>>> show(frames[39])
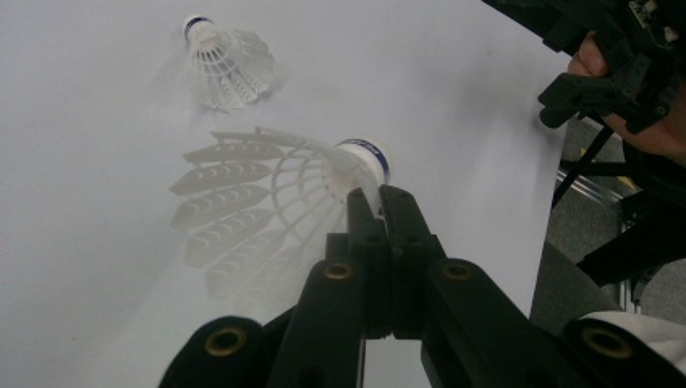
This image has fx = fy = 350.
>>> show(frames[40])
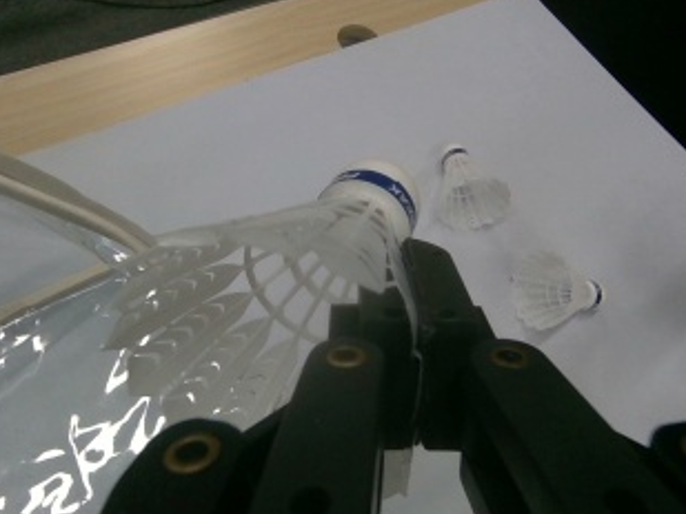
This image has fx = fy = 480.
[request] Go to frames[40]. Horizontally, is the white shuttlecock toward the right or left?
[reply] Right.
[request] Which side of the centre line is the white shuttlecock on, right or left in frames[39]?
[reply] Left.
